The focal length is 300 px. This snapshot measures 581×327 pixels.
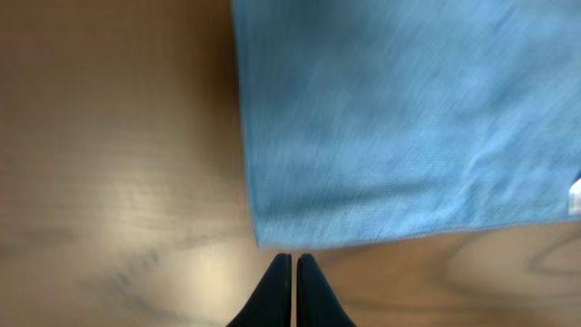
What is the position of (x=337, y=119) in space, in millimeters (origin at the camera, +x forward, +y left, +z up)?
(154, -23, 23)

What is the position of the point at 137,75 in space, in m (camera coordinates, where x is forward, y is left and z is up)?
(0.128, 0.068, 0.039)

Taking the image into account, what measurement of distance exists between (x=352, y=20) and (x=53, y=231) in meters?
0.175

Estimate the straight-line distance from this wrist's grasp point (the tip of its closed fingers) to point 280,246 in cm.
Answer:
7.6

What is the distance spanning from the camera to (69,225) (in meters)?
0.138

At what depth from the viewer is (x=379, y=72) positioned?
0.503 feet

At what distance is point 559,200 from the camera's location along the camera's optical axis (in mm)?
216

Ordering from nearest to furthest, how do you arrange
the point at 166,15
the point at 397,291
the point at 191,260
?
the point at 166,15 → the point at 191,260 → the point at 397,291

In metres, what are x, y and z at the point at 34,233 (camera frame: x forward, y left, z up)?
(0.136, 0.120, -0.032)

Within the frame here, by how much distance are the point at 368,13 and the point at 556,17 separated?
121 mm

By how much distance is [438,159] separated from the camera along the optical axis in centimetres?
17.5

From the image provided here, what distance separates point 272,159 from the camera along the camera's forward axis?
15.1 cm

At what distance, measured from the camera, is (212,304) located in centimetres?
16.9

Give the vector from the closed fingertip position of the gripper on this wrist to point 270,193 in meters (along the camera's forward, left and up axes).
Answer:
(0.061, 0.010, 0.018)

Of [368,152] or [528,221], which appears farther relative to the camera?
[528,221]

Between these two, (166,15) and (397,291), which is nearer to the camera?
(166,15)

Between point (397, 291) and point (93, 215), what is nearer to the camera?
point (93, 215)

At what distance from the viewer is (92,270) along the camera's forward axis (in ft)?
0.481

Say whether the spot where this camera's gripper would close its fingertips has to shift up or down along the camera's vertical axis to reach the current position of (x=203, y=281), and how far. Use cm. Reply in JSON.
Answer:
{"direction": "down", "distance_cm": 3.1}

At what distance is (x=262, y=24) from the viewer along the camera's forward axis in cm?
13.4

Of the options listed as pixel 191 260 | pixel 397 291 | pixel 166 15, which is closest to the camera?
pixel 166 15

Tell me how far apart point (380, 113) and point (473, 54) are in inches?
2.51

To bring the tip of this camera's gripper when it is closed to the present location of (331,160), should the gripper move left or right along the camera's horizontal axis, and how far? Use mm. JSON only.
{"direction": "right", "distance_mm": 22}

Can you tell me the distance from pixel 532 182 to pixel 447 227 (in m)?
0.072

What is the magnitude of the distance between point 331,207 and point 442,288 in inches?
4.61

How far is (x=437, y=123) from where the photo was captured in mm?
169
